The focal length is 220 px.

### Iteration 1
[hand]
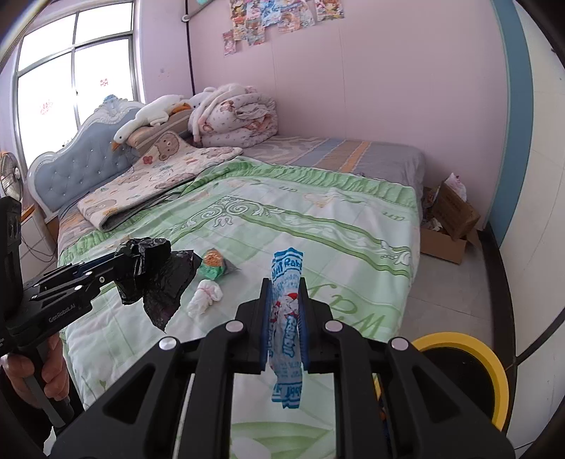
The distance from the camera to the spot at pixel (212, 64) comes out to 171 centimeters.
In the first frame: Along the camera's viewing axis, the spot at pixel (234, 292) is 37 centimeters out.
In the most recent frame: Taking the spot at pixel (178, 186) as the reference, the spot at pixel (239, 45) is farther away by 57 centimeters.

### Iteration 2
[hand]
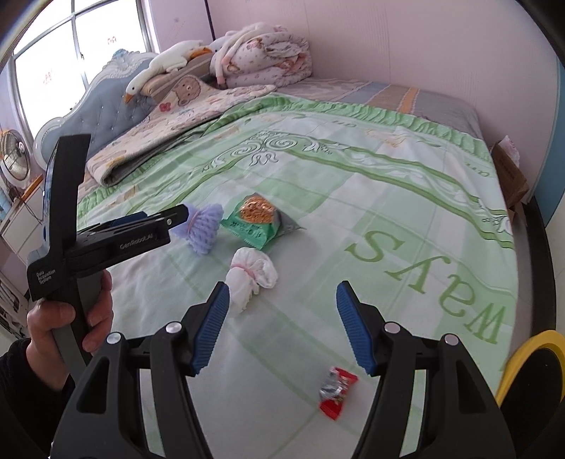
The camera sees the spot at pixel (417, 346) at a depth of 7 centimeters.

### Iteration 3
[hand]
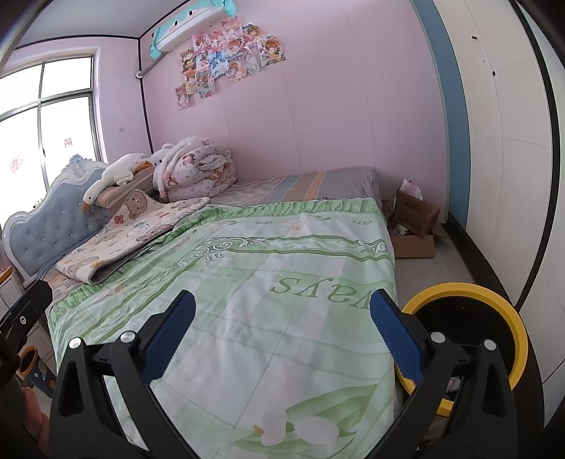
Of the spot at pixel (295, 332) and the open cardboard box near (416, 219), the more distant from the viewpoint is the open cardboard box near (416, 219).
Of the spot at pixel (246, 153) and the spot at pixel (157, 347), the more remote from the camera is the spot at pixel (246, 153).
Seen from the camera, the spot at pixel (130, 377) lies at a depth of 4 centimeters.
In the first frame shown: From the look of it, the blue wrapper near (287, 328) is 9 centimeters from the camera.
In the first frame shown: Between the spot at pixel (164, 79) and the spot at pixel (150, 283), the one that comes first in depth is the spot at pixel (150, 283).
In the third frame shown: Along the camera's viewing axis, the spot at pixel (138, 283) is 54 centimeters out.
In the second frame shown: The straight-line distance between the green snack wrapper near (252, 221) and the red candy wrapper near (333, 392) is 19 centimeters.
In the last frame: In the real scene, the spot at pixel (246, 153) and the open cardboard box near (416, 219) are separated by 147 centimeters, point to point.
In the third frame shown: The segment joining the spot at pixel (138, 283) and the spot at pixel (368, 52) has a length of 190 centimeters.
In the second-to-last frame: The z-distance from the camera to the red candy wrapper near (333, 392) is 12 centimeters.
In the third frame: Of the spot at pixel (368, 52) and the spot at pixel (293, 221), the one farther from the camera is the spot at pixel (368, 52).
